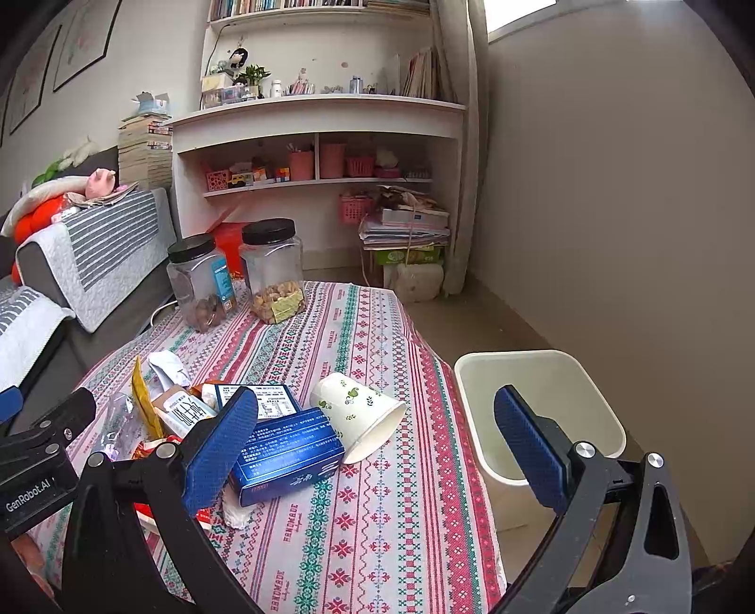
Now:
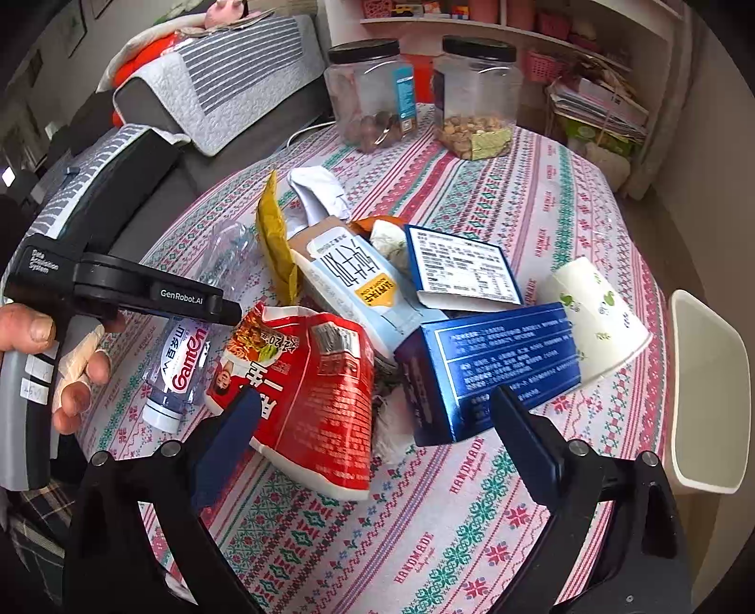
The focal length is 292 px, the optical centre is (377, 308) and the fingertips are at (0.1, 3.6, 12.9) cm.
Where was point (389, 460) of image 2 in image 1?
[235, 525]
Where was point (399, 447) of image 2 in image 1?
[237, 515]
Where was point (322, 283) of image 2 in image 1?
[174, 425]
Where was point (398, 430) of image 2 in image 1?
[232, 503]
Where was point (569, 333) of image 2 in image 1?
[326, 423]
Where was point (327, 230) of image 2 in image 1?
[173, 393]
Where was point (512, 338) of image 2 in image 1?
[275, 434]
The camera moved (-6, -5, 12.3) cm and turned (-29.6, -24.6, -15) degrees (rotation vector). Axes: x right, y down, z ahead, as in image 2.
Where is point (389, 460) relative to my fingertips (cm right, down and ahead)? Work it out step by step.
Same point in image 1: (235, 525)
Lens distortion: too large to triangulate
Depth ≈ 15.7 cm
Right of the camera ≈ 0.7 cm
Down from the camera ≈ 9.1 cm
From the fingertips = (right, down, depth) - fingertips = (0.7, 9.1, 15.7) - (0.1, 3.6, 12.9) = (0.6, 5.5, 2.8) cm
Would closing now pinch that exact spot? no
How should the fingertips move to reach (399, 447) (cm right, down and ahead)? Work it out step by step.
Same point in image 1: (237, 515)
Lens distortion: too large to triangulate
Depth ≈ 15.7 cm
Right of the camera ≈ 1.3 cm
Down from the camera ≈ 8.1 cm
From the fingertips = (right, down, depth) - fingertips = (1.3, 8.1, 15.7) - (0.1, 3.6, 12.9) = (1.2, 4.5, 2.8) cm
Would closing now pinch that exact spot? no
